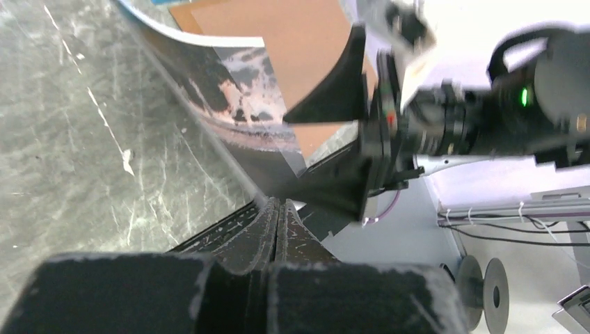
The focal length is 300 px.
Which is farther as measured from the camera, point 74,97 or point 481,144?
point 74,97

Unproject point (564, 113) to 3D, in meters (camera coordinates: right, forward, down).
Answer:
(0.139, 0.153, -0.029)

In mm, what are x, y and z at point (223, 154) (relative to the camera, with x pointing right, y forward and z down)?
(-104, 442, -22)

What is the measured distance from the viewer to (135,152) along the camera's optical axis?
37.0cm

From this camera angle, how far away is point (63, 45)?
0.343 meters

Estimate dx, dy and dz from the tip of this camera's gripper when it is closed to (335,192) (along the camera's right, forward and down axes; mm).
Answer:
(39, 90, 1)

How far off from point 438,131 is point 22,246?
394 mm

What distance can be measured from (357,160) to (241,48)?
38.5cm

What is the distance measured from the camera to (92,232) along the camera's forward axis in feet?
1.077

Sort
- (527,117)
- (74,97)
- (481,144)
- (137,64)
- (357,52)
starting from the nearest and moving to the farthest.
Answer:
(527,117)
(481,144)
(357,52)
(74,97)
(137,64)

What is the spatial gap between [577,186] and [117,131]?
83.7 centimetres

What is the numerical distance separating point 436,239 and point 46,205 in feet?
2.578

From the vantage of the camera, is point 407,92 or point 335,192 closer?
point 407,92

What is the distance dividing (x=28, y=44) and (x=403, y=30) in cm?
38.8

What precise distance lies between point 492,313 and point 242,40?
870 millimetres

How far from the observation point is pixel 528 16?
545 mm

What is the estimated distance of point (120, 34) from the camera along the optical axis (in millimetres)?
383

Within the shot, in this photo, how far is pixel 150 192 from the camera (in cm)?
37.2

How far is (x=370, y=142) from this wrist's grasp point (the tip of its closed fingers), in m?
0.070

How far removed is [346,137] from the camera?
24.45 inches

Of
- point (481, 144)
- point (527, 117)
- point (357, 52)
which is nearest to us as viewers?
point (527, 117)

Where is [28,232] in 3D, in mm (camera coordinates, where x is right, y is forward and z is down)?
(-265, 296, 63)

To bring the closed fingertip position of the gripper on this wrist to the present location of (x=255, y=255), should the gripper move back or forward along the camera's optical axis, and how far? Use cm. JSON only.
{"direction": "back", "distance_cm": 7.0}

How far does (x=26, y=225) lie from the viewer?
29.6 centimetres

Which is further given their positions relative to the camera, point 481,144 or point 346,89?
point 346,89

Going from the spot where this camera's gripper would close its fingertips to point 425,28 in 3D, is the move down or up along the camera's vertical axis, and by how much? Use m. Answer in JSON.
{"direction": "up", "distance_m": 0.096}

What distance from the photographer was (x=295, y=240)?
92mm
